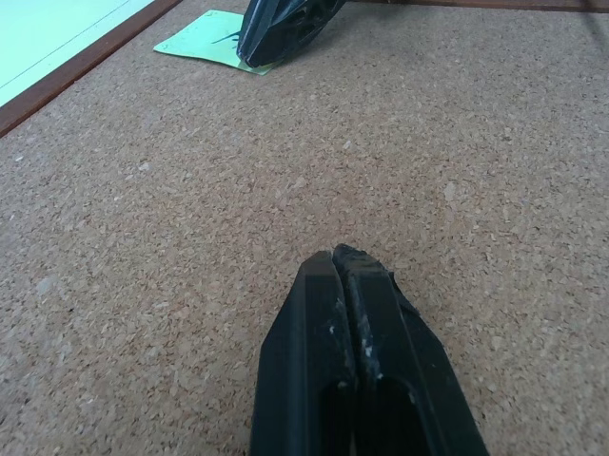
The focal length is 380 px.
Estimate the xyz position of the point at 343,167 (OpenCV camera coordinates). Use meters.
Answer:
(0.014, -0.023, 0.132)

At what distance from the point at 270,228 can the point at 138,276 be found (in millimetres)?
42

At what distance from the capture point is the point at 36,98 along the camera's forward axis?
7.07 inches

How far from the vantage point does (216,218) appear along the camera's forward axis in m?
0.12

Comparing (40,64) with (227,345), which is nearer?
(227,345)

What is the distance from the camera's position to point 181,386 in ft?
0.30

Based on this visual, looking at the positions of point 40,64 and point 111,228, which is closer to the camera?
point 111,228

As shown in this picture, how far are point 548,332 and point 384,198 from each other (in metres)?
0.06

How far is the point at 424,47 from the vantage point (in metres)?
0.18

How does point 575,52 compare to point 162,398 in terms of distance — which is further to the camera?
point 575,52

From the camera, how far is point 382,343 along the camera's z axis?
6.1cm

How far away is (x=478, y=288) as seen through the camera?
0.10m

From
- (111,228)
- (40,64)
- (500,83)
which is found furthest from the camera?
(40,64)

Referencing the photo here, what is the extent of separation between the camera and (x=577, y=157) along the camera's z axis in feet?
0.41

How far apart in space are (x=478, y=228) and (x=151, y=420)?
0.333ft

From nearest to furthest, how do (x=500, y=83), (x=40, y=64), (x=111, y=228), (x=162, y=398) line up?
(x=162, y=398) < (x=111, y=228) < (x=500, y=83) < (x=40, y=64)

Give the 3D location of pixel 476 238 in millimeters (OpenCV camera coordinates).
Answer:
(50, 2, 109)

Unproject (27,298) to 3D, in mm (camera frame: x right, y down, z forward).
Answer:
(-83, 20, 110)

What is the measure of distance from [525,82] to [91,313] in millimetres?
181

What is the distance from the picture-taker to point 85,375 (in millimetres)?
95

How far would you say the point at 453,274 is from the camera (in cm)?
10.3

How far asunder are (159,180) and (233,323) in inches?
2.60

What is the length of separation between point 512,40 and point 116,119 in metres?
0.19
